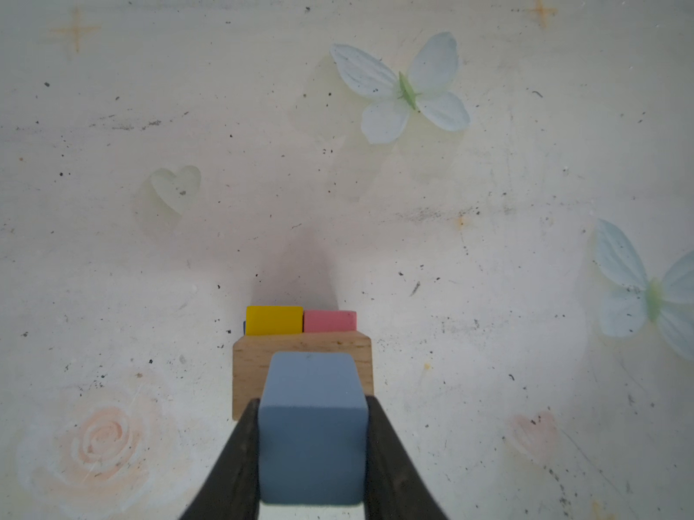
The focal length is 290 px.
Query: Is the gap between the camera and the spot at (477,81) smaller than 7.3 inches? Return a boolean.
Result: false
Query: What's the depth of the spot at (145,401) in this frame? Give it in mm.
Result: 173 millimetres
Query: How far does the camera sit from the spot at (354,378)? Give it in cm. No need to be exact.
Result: 9 centimetres
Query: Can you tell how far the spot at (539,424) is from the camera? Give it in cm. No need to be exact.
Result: 22 centimetres
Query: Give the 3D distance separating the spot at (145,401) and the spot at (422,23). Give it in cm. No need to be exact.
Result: 33 centimetres
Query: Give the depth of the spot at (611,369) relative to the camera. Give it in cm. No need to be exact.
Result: 24 centimetres
